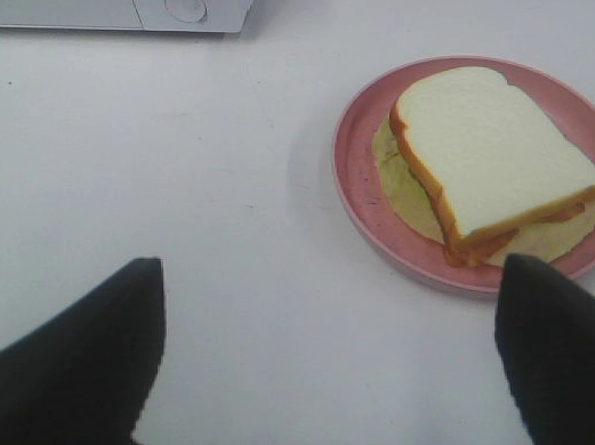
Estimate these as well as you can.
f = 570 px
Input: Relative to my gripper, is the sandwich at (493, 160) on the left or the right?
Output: right
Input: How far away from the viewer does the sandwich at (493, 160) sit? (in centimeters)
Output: 38.1
